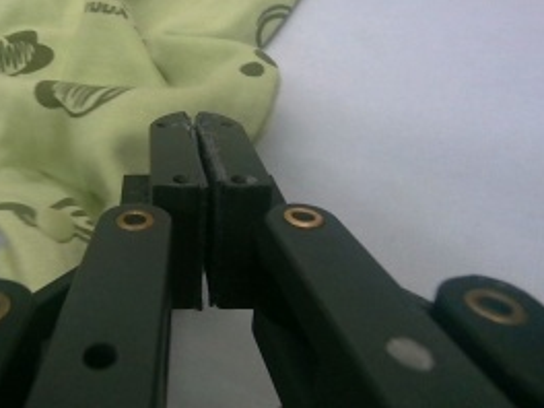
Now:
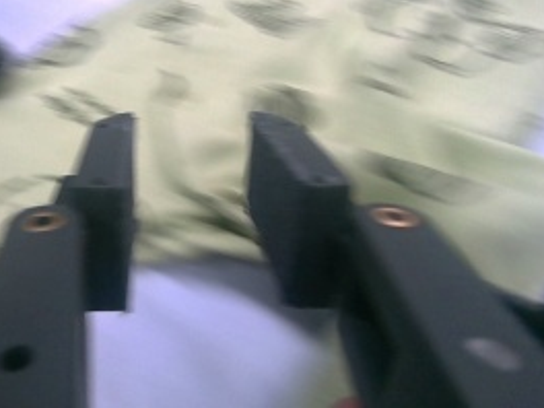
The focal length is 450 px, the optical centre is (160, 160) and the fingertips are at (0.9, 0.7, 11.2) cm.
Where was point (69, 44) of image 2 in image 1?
out of view
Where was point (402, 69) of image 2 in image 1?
out of view
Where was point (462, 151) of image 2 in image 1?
[173, 58]
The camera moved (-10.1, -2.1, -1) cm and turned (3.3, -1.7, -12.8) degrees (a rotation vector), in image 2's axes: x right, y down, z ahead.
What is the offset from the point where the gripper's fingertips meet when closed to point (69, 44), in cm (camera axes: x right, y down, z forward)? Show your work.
In image 1: out of view, so can't triangulate
Depth ≈ 24.5 cm
Right of the camera = (x - centre x) × depth / focal length = (69 - 160) × 24.5 / 450 = -5.0 cm
Down from the camera = (y - centre y) × depth / focal length = (44 - 160) × 24.5 / 450 = -6.3 cm
From the fingertips = (right, down, depth) - fingertips = (-5.0, -6.3, 24.5) - (0.9, 0.7, 11.2) = (-5.9, -7.0, 13.3) cm
Between the fingers? no
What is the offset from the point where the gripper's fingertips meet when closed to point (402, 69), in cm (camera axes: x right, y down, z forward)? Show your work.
In image 1: out of view, so can't triangulate
Depth ≈ 21.6 cm
Right of the camera ≈ 11.8 cm
Down from the camera ≈ -4.4 cm
From the fingertips = (right, down, depth) - fingertips = (11.8, -4.4, 21.6) - (0.9, 0.7, 11.2) = (10.9, -5.1, 10.4) cm
Between the fingers? no
